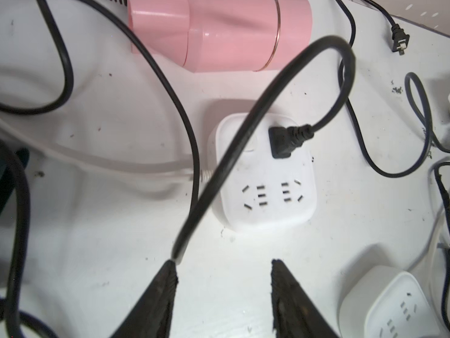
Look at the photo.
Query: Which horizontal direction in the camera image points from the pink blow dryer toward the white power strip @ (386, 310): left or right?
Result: right
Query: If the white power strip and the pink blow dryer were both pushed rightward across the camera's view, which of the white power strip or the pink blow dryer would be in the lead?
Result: the white power strip
